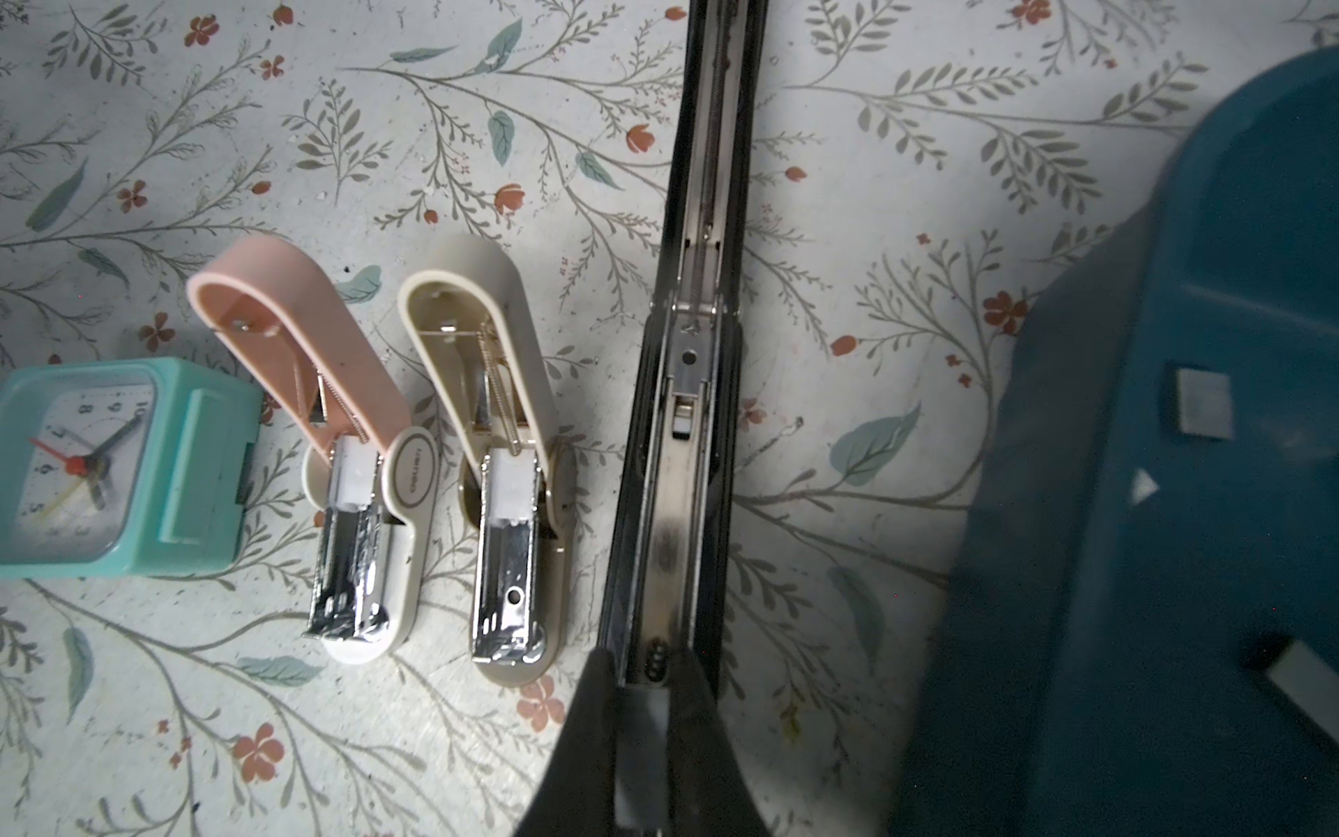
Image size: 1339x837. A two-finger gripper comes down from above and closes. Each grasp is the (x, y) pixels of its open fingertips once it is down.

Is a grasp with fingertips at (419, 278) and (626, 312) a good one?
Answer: Yes

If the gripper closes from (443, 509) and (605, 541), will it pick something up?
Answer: Yes

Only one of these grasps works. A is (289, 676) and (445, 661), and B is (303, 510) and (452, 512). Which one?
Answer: B

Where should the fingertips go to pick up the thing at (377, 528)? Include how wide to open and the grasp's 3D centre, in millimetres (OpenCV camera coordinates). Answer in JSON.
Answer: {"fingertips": [[227, 387], [418, 389]], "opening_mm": 53, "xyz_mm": [-83, -5, 121]}

